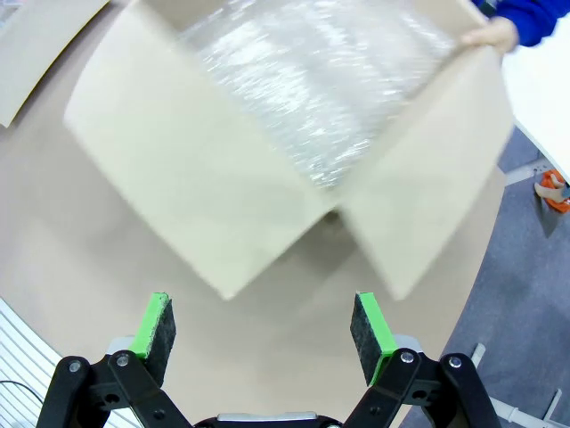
1. Which of the two, the point at (457, 388) or the point at (203, 400), is further from the camera?
the point at (203, 400)
2. Which is farther from the spot the photo was taken from, the point at (59, 164) or the point at (562, 190)?
the point at (562, 190)
3. What is the depth value of the point at (81, 190)?
around 0.369 m
4. the depth at the point at (10, 218)?
around 0.353 m
5. How far away does the point at (31, 324) sit from the point where this was shot?
around 0.339 m
